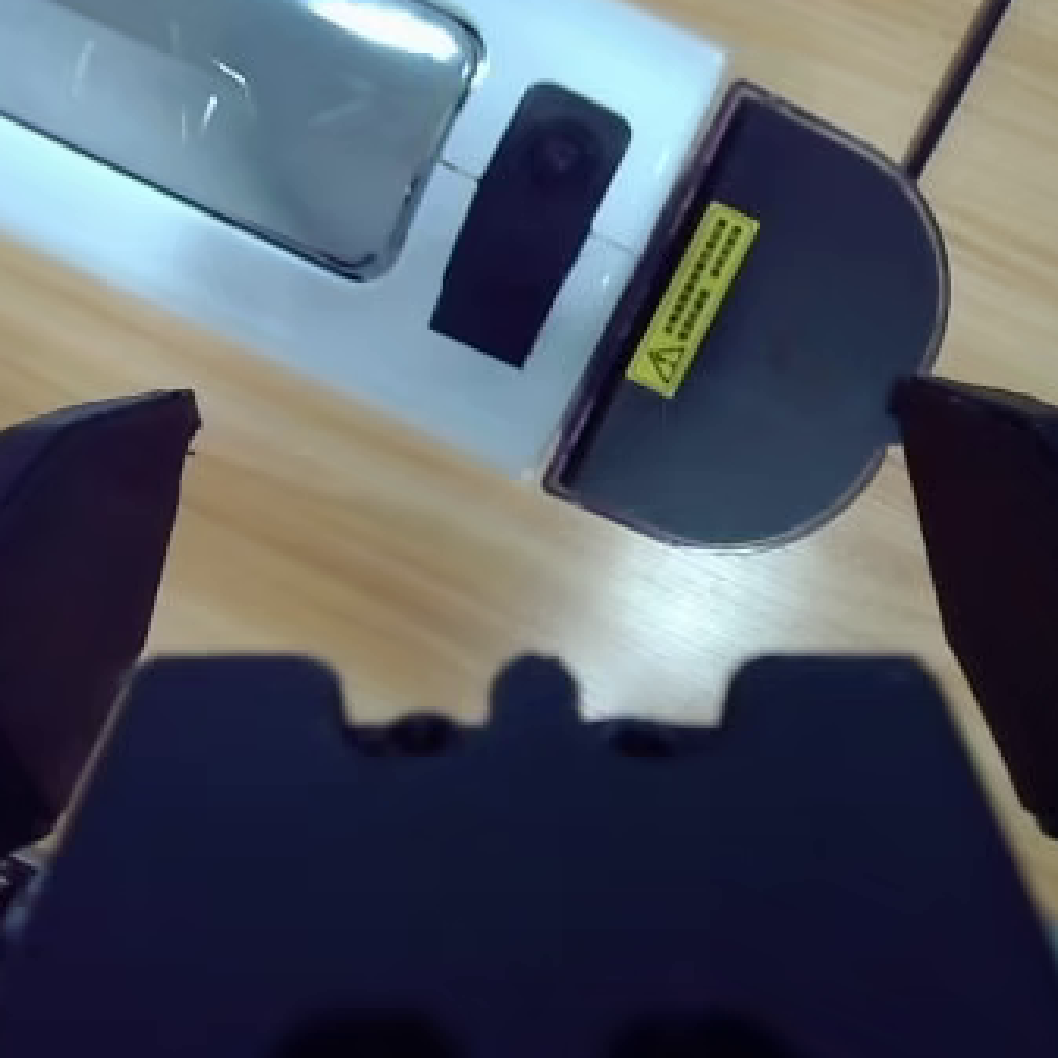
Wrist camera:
Judging by the photo, is the yellow label more to the left or more to the right than the small black control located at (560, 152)? right
With the gripper camera view in mind, would the small black control be narrower than 0.82 cm? no
